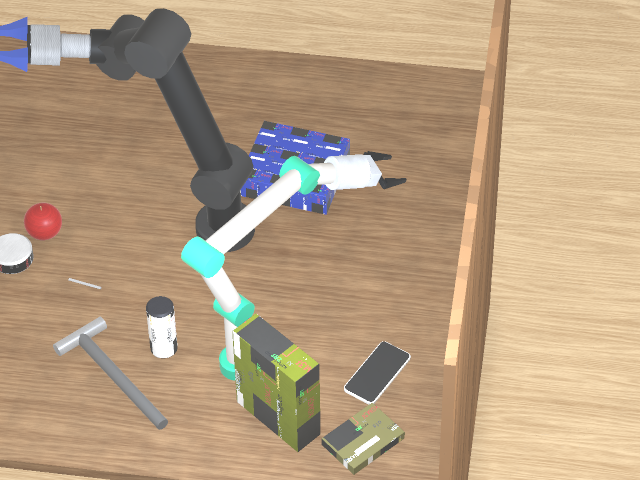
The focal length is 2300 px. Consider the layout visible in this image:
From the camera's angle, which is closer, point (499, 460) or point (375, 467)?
point (375, 467)

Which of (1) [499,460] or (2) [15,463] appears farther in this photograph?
(1) [499,460]

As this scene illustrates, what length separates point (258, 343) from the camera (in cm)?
421.2

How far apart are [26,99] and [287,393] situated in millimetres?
1094

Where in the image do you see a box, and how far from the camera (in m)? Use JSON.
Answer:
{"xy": [277, 382], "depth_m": 4.211}

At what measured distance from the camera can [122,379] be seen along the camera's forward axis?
4404 mm

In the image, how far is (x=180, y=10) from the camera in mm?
6277

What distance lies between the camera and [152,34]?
4301 mm

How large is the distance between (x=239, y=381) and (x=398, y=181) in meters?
0.509

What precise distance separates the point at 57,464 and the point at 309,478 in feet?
1.555

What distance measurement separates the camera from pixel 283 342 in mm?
4213

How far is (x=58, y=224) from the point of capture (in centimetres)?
464.0

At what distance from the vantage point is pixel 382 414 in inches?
171.12

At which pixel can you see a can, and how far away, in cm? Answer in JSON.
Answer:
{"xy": [161, 327], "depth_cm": 439.1}

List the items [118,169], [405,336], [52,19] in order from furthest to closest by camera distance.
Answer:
1. [52,19]
2. [118,169]
3. [405,336]

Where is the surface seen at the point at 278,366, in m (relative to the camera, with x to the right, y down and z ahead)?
(-0.075, 0.230, 4.177)

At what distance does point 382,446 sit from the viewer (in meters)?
4.298

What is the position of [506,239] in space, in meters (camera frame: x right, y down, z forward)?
(0.465, -0.001, 5.721)

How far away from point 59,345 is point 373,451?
25.86 inches
